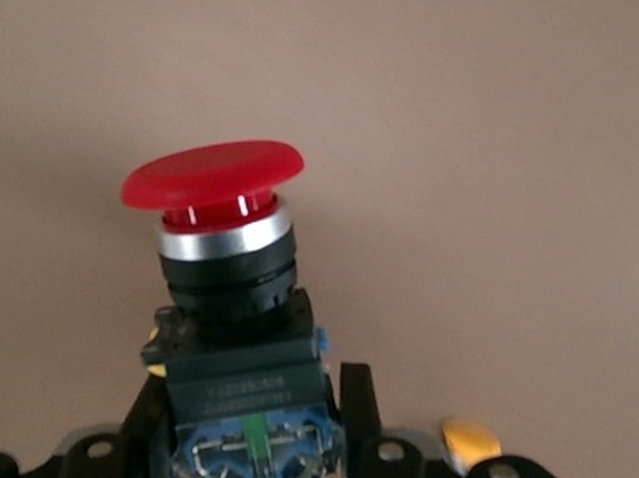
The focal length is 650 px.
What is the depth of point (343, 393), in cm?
13.9
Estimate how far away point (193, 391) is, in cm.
13.3
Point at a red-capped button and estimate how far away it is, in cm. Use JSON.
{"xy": [216, 188], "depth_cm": 13.0}
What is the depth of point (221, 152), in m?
0.149
